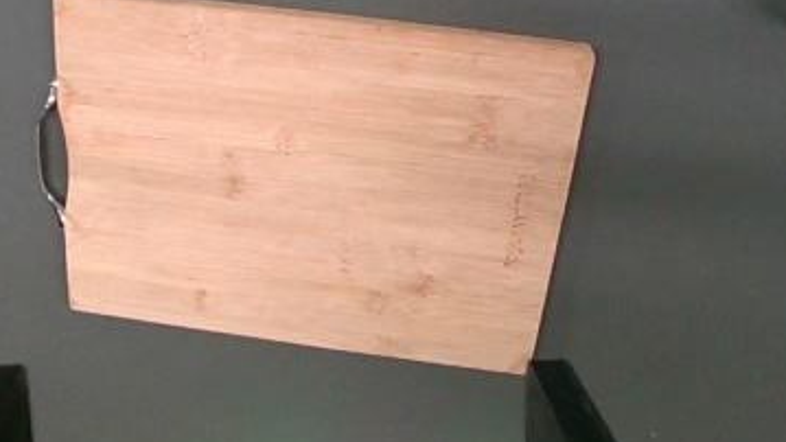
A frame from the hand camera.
object width the wooden cutting board (inches) = 12.8
the wooden cutting board z distance from camera (inches) = 21.7
